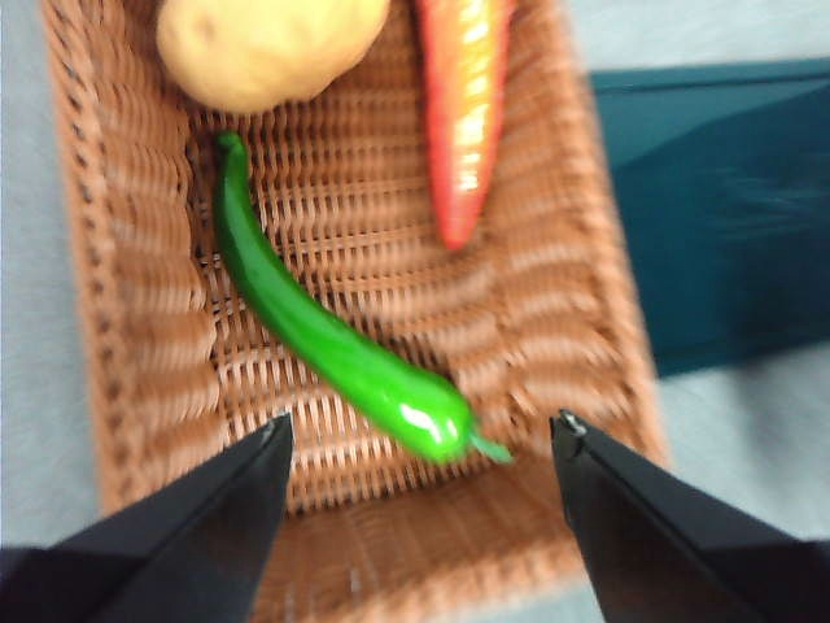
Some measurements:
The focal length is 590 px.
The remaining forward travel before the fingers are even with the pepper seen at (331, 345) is 4 inches.
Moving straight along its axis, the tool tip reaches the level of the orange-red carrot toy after 6 inches.
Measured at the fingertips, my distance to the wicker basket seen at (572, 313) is 5 inches.
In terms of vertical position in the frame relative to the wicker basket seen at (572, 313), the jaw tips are further down.
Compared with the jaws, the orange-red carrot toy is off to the right.
